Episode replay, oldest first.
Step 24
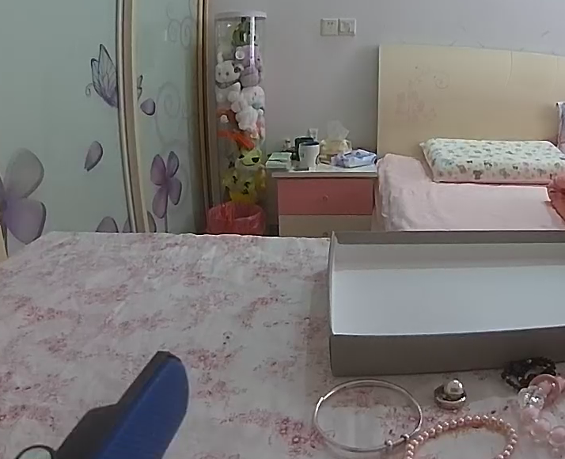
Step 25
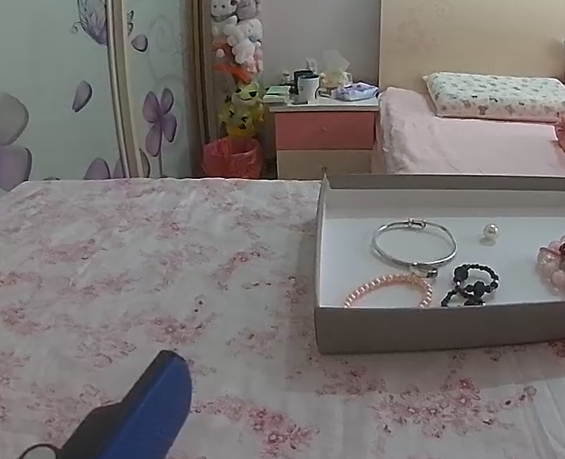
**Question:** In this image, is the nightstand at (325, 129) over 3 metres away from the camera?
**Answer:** No

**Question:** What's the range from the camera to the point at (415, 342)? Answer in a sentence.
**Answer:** The depth is 0.272 metres.

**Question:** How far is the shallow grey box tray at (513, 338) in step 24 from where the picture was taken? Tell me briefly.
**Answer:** Close to 0.305 metres.

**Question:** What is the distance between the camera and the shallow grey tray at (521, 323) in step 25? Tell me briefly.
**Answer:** Approximately 0.259 metres.

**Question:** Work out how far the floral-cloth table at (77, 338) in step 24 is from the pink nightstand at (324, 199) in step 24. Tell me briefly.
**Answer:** ~1.818 metres

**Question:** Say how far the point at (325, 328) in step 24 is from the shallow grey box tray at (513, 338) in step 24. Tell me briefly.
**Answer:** Around 0.154 metres.

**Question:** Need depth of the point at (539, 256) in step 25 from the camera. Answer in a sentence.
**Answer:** The point at (539, 256) in step 25 sits about 0.340 metres away.

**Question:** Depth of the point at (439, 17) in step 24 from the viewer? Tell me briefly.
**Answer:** 2.155 metres or so.

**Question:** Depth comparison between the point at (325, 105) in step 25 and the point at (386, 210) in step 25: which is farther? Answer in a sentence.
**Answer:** That would be the point at (325, 105) in step 25.

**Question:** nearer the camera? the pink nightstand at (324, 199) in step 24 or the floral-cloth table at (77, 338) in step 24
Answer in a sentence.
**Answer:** The floral-cloth table is nearer.

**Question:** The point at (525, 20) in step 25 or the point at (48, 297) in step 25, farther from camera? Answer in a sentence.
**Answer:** The point at (525, 20) in step 25 is farther.

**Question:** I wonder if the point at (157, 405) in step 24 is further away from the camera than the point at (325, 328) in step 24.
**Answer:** No

